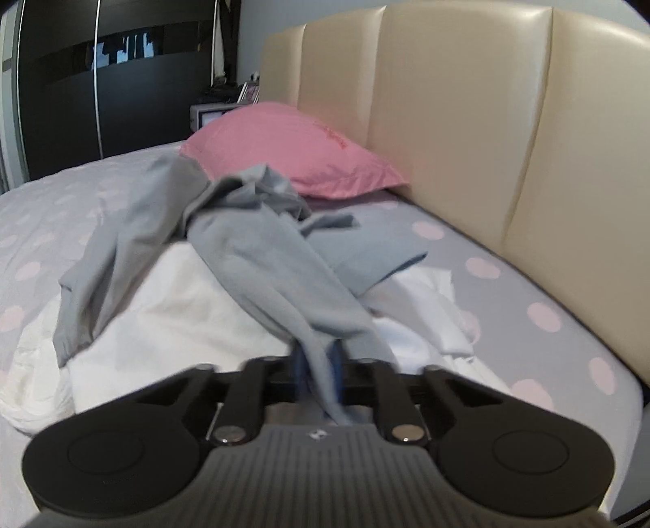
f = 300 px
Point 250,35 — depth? roughly 1691 millimeters
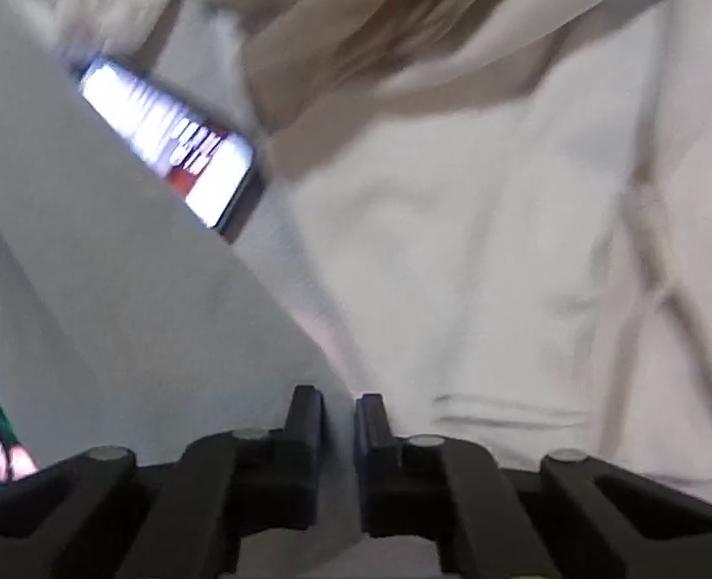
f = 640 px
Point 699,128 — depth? roughly 195 millimeters
